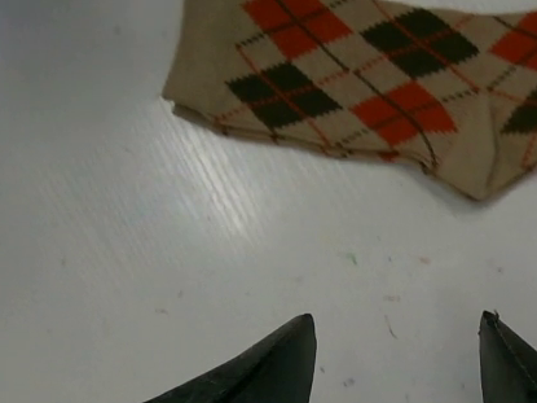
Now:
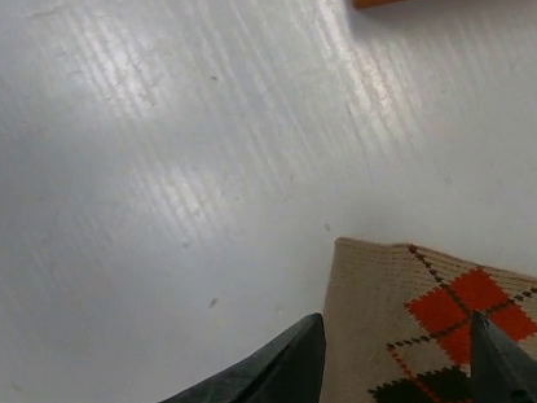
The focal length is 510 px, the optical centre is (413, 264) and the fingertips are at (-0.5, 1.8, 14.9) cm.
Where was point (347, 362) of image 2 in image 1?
[206, 58]
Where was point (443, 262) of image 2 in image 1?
out of view
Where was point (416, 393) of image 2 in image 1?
[261, 86]
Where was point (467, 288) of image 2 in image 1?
out of view
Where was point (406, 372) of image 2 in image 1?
[253, 68]
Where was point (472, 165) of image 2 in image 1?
out of view
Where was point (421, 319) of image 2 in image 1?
[255, 18]
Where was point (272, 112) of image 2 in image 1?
out of view
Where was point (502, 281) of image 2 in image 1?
out of view
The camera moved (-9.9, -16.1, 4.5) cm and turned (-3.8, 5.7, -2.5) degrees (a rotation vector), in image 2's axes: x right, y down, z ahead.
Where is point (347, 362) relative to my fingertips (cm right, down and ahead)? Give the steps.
Same point in image 1: (206, 58)
Lens distortion: small
With the camera's turn undone = (206, 58) rotated by (3.8, -5.7, 2.5) degrees = (147, -4)
Disparity in y = -4 - 362 = -366 px
Pixels from centre = -4 - 264 = -268 px
Depth = (focal length * move down - pixels from centre * move ahead) / disparity = (510 * (-16.1) - (-268) * 4.5) / (-366) = (-8211 - (-1206)) / (-366) = -7005 / (-366) = 19.1 cm
Right of the camera = (x - centre x) * depth / focal length = (347 - 413) * 19.1 / 510 = -2.5 cm
Down from the camera = (y - centre y) * depth / focal length = (362 - 264) * 19.1 / 510 = 3.7 cm
From the fingertips = (right, down, depth) - fingertips = (-2.5, 3.7, 19.1) - (-0.5, 1.8, 14.9) = (-2.0, 1.9, 4.2) cm
Between the fingers? no
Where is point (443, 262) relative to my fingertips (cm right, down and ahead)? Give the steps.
Same point in image 1: out of view, so can't triangulate
Depth: about 18.8 cm
Right of the camera = (x - centre x) * depth / focal length = (443 - 413) * 18.8 / 510 = 1.1 cm
Down from the camera = (y - centre y) * depth / focal length = (262 - 264) * 18.8 / 510 = -0.1 cm
From the fingertips = (right, down, depth) - fingertips = (1.1, -0.1, 18.8) - (-0.5, 1.8, 14.9) = (1.6, -1.9, 3.9) cm
Between the fingers? no
